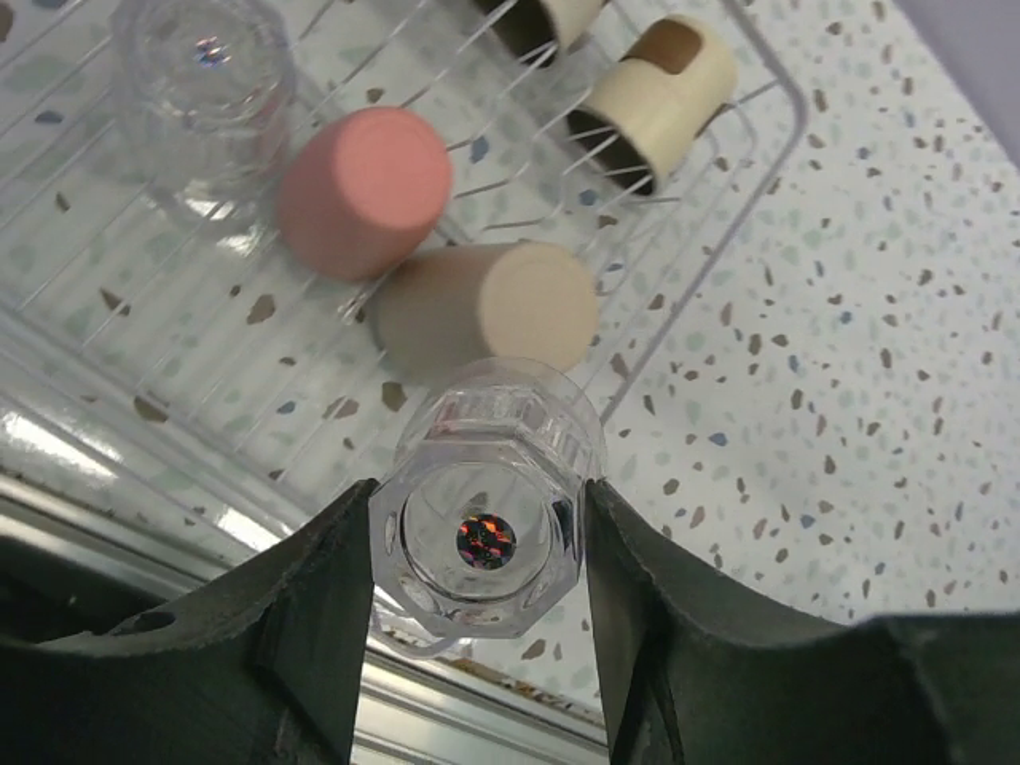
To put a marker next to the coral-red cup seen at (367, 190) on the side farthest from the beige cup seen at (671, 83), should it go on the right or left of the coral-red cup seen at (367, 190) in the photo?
left
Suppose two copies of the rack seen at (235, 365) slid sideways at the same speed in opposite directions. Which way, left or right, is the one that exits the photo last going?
right
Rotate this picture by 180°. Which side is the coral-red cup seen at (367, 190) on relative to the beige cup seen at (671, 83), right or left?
right
